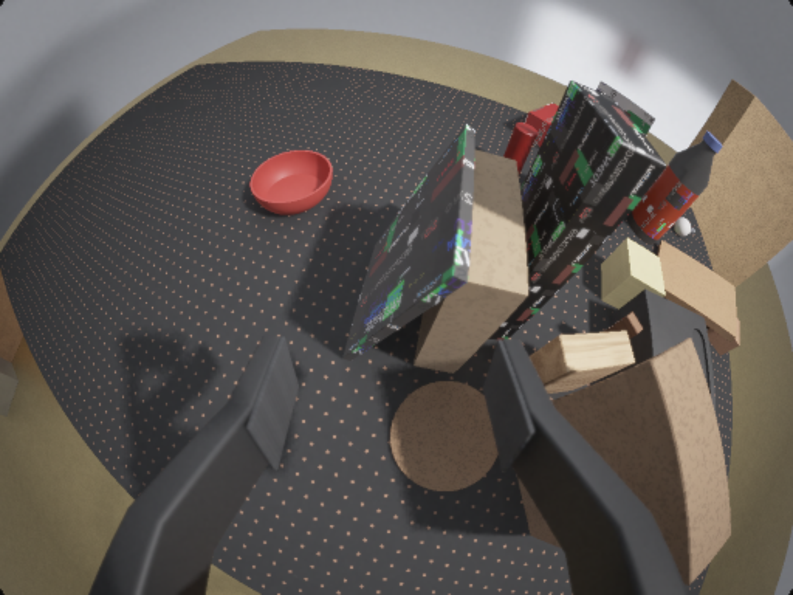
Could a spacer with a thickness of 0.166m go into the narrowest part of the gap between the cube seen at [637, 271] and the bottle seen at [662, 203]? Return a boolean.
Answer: false
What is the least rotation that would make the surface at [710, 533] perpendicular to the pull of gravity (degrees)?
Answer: 0°
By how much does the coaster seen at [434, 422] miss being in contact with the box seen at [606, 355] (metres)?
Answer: 0.020m
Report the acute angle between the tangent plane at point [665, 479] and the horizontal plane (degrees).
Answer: 90°
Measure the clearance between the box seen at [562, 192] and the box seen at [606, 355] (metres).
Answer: 0.029m
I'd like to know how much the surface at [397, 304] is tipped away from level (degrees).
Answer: 69°
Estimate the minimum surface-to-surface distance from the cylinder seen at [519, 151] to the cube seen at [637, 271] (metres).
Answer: 0.164m
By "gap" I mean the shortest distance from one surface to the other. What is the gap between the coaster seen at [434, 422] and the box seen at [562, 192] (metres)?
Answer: 0.046m
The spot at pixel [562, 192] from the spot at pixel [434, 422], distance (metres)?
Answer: 0.189m
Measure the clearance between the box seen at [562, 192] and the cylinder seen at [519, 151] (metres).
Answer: 0.172m
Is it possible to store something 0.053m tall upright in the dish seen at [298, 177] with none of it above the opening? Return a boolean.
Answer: false
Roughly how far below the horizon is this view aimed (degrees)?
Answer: 62°
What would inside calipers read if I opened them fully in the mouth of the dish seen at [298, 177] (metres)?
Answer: 0.091m
